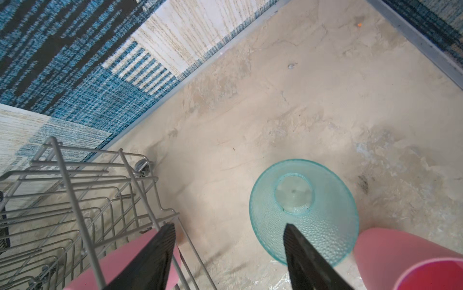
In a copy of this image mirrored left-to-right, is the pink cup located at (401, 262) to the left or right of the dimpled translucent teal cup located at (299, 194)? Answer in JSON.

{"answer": "left"}

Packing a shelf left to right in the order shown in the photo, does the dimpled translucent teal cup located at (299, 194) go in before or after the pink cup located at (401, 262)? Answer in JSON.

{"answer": "before"}

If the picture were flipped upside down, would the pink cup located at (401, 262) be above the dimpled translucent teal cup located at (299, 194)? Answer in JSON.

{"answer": "yes"}

